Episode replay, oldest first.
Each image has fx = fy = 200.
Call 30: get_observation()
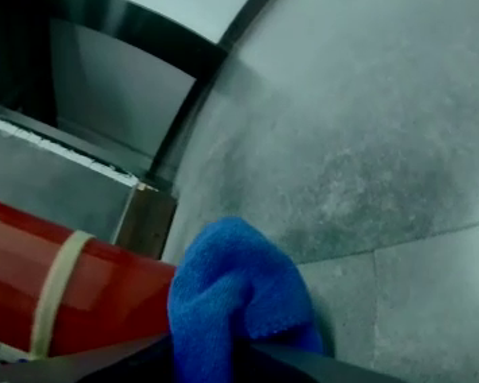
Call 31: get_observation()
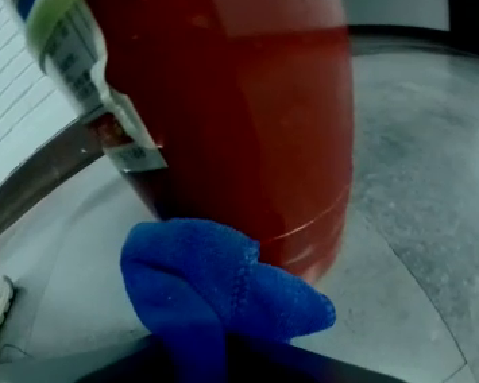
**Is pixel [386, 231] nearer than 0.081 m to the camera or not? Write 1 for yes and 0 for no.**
0

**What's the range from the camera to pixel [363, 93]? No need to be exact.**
Approximately 0.38 m.

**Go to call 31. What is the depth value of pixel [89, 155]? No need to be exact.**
About 0.64 m from the camera.

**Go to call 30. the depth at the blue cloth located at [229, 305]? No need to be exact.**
The blue cloth located at [229, 305] sits about 0.08 m away.

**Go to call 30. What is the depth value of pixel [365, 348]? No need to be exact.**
The depth is 0.09 m.

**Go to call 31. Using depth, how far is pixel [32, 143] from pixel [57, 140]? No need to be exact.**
0.13 m

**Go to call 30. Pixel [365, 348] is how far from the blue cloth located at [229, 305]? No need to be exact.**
It comes to 0.09 m.

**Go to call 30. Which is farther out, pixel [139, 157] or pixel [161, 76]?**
It would be pixel [139, 157].

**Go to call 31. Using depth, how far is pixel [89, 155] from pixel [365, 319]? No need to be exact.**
Roughly 0.85 m.

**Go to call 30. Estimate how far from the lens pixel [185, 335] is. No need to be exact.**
It's roughly 0.07 m from the lens.

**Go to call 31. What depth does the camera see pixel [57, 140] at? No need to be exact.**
Approximately 0.58 m.

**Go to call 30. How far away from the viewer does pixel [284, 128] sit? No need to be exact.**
I'd estimate 0.29 m.

